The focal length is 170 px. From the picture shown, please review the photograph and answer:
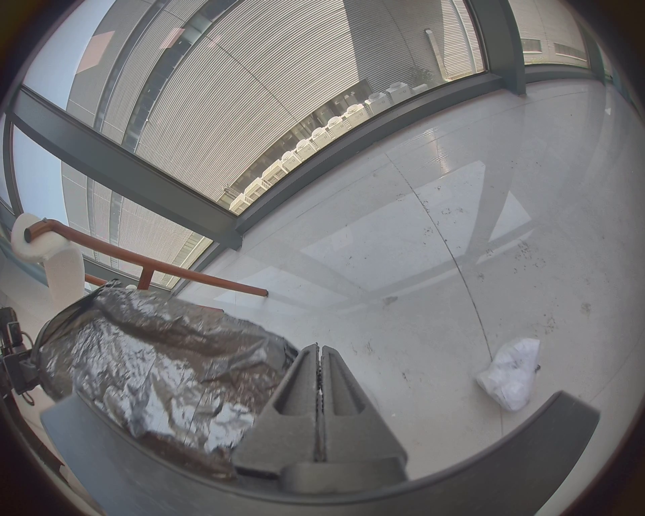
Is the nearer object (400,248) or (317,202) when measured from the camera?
(400,248)

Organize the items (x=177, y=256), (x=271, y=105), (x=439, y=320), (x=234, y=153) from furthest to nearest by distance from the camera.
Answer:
(x=177, y=256) > (x=234, y=153) > (x=271, y=105) > (x=439, y=320)

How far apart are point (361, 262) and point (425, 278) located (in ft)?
0.526

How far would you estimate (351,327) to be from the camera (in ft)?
1.288

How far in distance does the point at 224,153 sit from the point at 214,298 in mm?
731

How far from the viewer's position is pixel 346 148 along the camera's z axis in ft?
1.871

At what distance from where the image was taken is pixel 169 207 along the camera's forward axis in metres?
0.571

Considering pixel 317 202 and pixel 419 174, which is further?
pixel 317 202

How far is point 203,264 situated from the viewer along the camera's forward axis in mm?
1090

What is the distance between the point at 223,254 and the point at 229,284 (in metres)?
0.582

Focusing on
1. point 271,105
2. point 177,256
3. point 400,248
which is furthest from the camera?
point 177,256

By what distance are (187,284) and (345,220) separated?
1.499m

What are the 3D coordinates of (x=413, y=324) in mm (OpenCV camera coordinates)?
(187, 131, 317)

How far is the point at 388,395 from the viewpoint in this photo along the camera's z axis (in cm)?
28.9

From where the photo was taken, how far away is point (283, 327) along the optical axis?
1.681 feet

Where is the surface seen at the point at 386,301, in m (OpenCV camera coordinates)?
(0.144, 0.091, 0.368)

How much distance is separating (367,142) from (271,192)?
1.494 feet

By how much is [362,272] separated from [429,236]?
182 mm

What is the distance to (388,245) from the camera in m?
0.411

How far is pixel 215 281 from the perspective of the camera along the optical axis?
1.495ft

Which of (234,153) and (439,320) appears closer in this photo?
(439,320)

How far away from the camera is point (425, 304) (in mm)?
317

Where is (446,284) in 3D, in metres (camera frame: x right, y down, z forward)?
(0.254, 0.048, 0.305)
